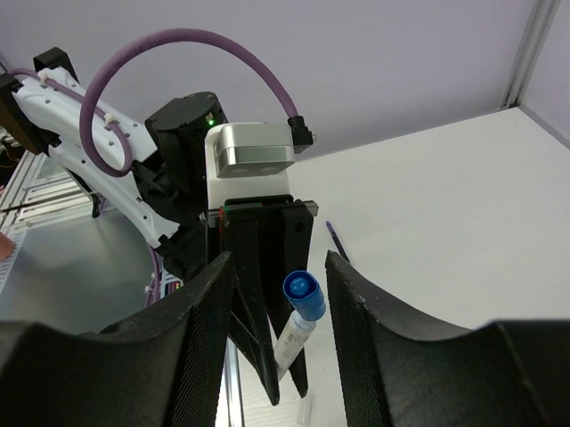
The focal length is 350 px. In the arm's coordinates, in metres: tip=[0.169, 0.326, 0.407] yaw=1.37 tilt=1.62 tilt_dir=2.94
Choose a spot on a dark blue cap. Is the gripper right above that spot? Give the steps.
Dark blue cap: at (301, 289)
Going straight down, the gripper lands at: (283, 281)
Gap right in the image ≈ 0.008 m
Gap up in the image ≈ -0.004 m
Image right, in the arm's axes = (cos(yaw), sin(yaw)) = (cos(1.37), sin(1.37)) = (0.199, 0.980)
Image up, in the arm's axes = (-sin(yaw), cos(yaw)) = (-0.980, 0.199)
Move = gap right · image right + gap up · image up = 0.008 · (0.199, 0.980) + (-0.004) · (-0.980, 0.199) = (0.006, 0.007) m
Goal = tip + move = (0.169, 0.326) + (0.006, 0.007) = (0.175, 0.333) m
Distance to move = √(0.006² + 0.007²) = 0.009 m
Lined up (within 0.02 m)? 0.009 < 0.02, so yes
